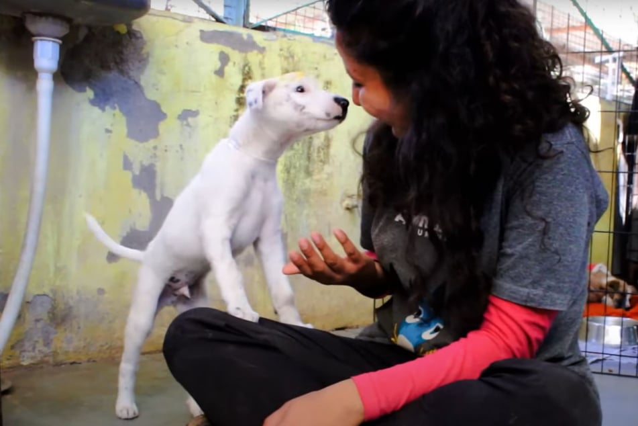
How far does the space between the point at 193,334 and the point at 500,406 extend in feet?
1.42

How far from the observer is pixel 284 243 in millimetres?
1871

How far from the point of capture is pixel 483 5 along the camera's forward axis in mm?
786

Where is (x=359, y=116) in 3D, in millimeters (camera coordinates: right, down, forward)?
(116, -273, 1982)

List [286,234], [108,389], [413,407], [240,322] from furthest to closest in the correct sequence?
[286,234], [108,389], [240,322], [413,407]

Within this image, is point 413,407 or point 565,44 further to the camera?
point 565,44

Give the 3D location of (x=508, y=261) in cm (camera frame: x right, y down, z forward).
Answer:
(22, 5, 80)

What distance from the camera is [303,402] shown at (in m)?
0.76

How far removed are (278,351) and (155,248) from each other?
1.85ft

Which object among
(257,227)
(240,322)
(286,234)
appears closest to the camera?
(240,322)

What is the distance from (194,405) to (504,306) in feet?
2.82

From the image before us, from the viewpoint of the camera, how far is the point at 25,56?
1.58m

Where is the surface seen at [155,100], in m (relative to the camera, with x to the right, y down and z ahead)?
(-0.40, -0.27, 1.69)

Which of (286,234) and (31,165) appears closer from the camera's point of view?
(31,165)

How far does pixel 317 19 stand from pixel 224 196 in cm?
75

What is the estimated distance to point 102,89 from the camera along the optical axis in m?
1.65

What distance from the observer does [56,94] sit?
5.27 feet

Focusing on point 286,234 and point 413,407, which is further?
point 286,234

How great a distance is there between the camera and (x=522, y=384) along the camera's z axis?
727 millimetres

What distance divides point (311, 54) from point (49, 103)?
683 millimetres

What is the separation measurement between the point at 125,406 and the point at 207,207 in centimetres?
46

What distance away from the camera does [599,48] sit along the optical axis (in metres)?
2.80

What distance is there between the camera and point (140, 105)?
5.51 ft
